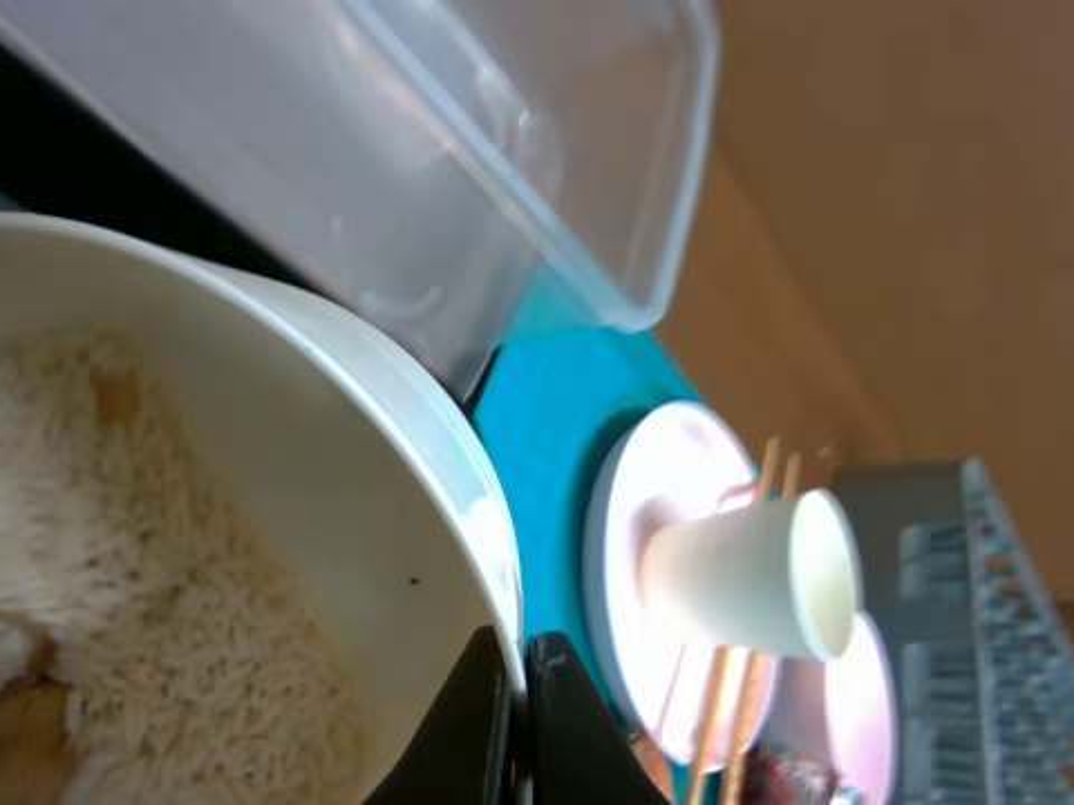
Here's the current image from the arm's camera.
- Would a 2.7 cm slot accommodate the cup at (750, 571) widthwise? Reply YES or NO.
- NO
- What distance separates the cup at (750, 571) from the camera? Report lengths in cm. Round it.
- Approximately 31 cm.
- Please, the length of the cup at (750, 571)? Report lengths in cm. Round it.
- Around 10 cm long.
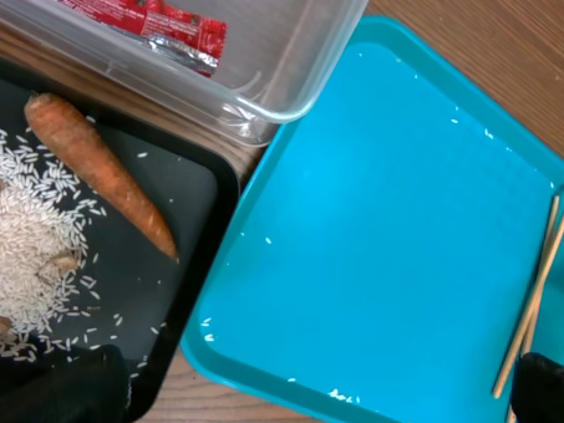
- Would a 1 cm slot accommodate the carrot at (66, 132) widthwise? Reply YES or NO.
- NO
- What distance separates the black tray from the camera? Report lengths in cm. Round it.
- Approximately 28 cm.
